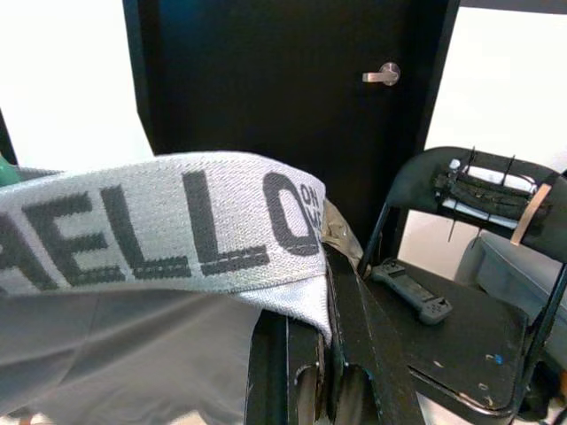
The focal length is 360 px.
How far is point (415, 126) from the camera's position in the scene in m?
1.081

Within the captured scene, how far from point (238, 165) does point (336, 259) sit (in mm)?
35

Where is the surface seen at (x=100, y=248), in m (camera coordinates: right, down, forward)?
(-0.038, 0.009, 0.074)

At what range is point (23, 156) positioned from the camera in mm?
962

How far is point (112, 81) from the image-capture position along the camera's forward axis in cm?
91.6

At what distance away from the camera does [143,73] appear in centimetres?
91.8

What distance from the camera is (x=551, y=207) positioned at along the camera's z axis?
77.3 centimetres

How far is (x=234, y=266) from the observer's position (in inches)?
2.66

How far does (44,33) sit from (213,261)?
1.060 meters

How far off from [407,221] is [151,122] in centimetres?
87.5

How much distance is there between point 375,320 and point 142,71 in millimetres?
994

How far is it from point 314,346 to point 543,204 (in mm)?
900

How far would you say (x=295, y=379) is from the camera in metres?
0.062

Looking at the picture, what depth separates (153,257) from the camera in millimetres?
69

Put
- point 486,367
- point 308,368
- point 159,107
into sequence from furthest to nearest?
point 159,107
point 486,367
point 308,368

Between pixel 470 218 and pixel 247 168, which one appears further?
pixel 470 218

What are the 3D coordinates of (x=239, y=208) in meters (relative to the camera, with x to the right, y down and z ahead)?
(-0.008, 0.000, 0.067)

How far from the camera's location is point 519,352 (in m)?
0.775

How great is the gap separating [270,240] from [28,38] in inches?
42.49

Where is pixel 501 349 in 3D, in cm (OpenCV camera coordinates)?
(48.1, 31.3, 78.1)

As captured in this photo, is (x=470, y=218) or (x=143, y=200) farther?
(x=470, y=218)

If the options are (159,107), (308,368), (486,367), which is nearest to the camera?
(308,368)

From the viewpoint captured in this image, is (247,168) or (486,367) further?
(486,367)
